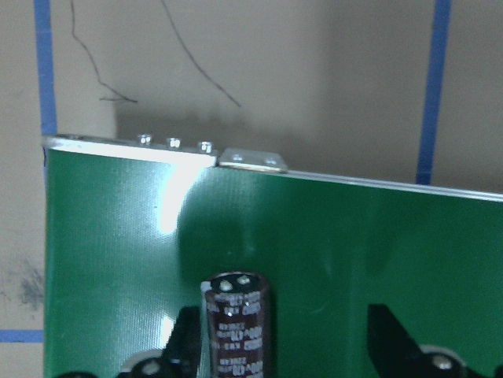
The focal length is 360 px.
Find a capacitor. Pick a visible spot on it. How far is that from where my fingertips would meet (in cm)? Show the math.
Where the fingertips would meet: pixel (281, 321), depth ≈ 16.0 cm
Capacitor: pixel (236, 295), depth ≈ 15.8 cm
Ahead = object depth - fingertip depth = 15.8 - 16.0 = -0.2 cm
Right of the fingertips ≈ -2.0 cm
Down from the fingertips ≈ -1.2 cm
Distance = sqrt(ahead^2 + right^2 + down^2) = sqrt((-0.2)^2 + (-2.0)^2 + (-1.2)^2) = 2.3 cm
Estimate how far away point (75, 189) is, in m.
0.17
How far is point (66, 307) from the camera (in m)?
0.18
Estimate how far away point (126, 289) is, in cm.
17.8
